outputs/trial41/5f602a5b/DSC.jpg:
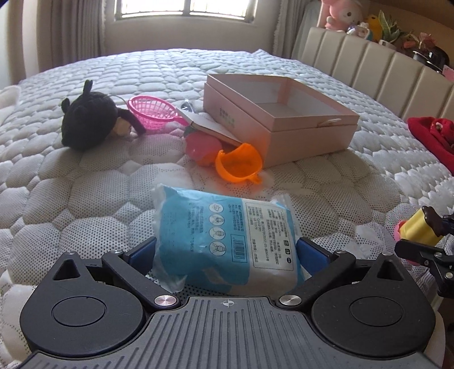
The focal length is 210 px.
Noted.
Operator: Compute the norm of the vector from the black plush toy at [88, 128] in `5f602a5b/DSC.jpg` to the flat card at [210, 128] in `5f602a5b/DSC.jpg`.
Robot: Approx. 154 millimeters.
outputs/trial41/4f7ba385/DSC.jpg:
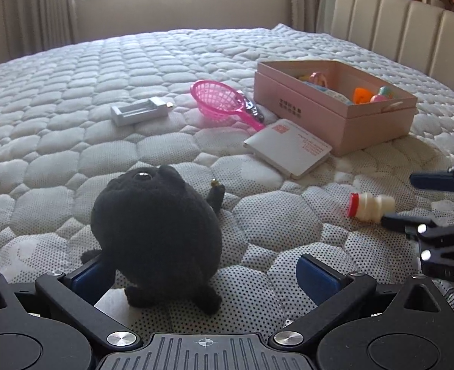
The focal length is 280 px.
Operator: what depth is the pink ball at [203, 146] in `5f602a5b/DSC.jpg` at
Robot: Approx. 235 millimeters.
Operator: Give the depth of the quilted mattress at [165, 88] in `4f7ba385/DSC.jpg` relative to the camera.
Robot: Approx. 496 millimeters.
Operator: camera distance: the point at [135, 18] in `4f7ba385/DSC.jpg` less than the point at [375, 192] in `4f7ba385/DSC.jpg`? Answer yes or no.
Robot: No.
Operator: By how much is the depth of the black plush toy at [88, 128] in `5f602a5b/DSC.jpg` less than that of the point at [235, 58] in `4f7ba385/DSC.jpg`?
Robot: 495 millimeters.
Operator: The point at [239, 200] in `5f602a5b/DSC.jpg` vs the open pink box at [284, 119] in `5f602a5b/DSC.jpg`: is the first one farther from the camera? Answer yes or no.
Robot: No.
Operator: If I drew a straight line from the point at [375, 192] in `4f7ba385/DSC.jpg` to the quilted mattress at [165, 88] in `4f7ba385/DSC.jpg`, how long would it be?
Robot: Approx. 397 millimeters.
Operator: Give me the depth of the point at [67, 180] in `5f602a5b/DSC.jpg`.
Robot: Approx. 200 millimeters.
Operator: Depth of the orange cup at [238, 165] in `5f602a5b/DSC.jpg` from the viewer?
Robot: Approx. 239 millimeters.
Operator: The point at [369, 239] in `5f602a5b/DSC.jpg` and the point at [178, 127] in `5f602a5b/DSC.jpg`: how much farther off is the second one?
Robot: Approx. 130 millimeters.
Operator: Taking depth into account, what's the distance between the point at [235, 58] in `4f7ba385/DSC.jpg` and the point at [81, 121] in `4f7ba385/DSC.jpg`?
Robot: Approx. 472 millimeters.
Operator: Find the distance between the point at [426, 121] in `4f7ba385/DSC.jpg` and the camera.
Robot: Approx. 453 millimeters.
